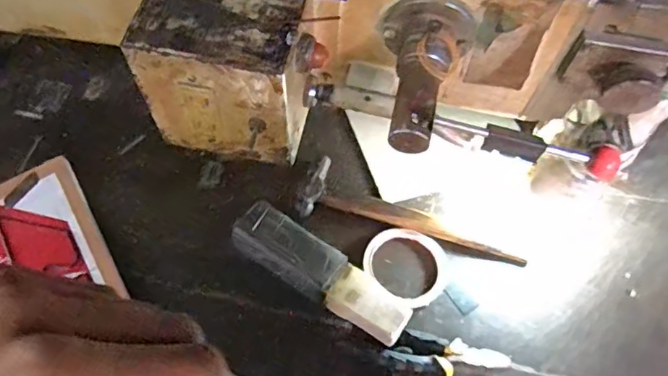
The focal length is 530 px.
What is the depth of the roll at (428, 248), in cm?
60.5
